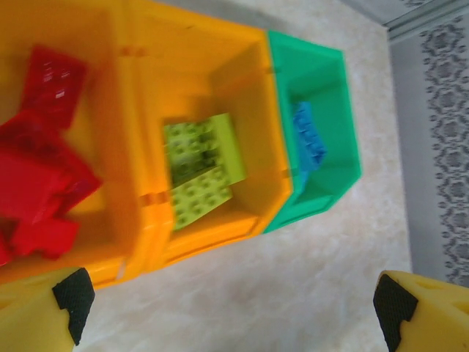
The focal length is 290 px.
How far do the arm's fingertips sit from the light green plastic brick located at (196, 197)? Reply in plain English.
14.7 cm away.
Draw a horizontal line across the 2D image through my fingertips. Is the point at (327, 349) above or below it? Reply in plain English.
The point at (327, 349) appears below the fingertips in the 2D image.
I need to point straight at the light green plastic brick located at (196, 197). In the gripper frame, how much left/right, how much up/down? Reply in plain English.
Move 2.9 cm to the left and 4.6 cm down.
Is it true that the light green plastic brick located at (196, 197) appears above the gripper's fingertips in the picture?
Yes.
